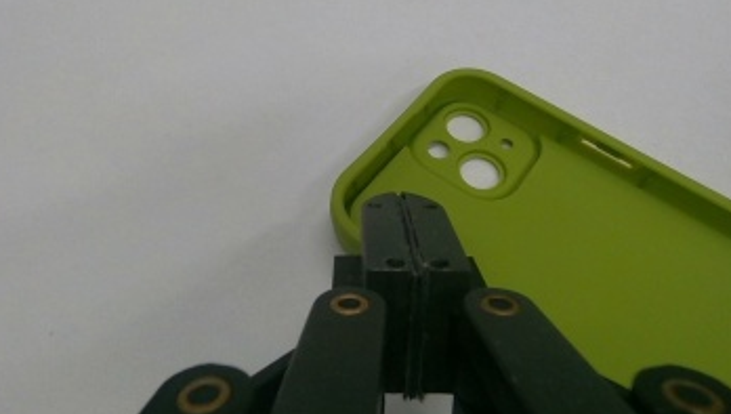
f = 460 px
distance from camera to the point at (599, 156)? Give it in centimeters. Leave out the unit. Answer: 13.5
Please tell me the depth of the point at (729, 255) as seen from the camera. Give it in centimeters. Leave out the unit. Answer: 12.3
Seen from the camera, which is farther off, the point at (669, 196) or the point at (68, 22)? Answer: point at (68, 22)
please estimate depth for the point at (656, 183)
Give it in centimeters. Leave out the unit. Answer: 12.8
